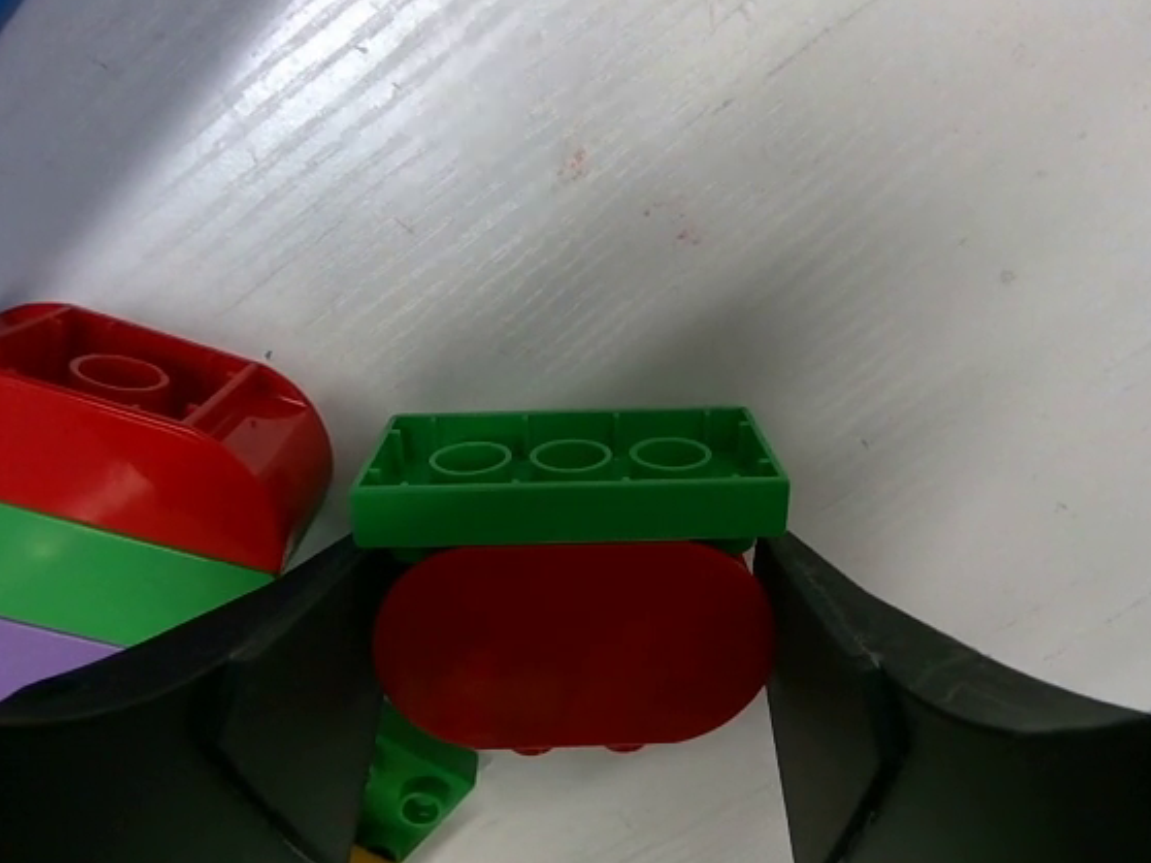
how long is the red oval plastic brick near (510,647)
6.2 centimeters.
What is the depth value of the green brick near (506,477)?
12.6 centimeters.
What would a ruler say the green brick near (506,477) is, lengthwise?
6.3 centimeters.
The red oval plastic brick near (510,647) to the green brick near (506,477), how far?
2.6 centimeters.
